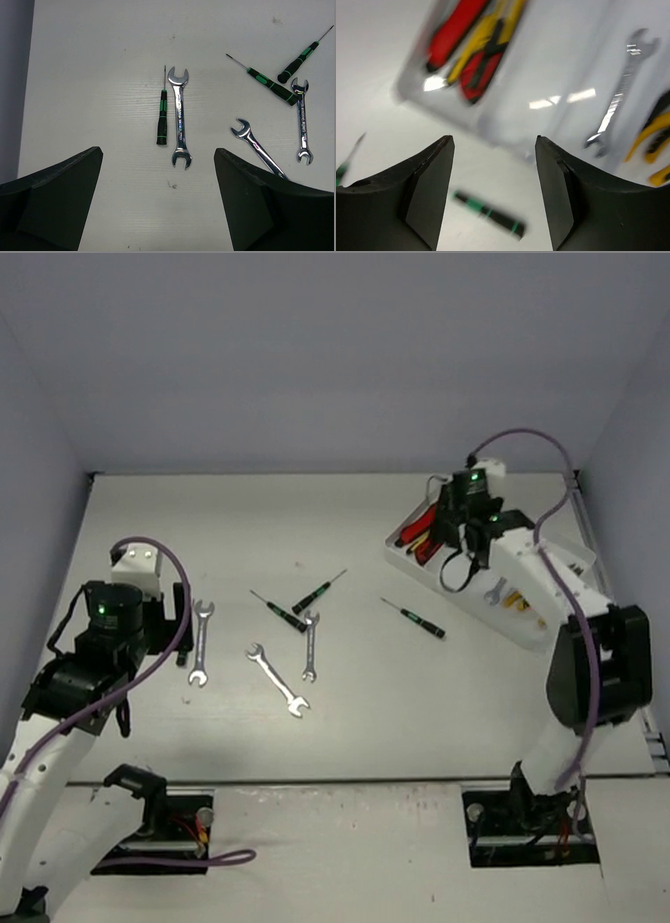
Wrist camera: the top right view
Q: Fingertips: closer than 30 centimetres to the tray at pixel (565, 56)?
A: yes
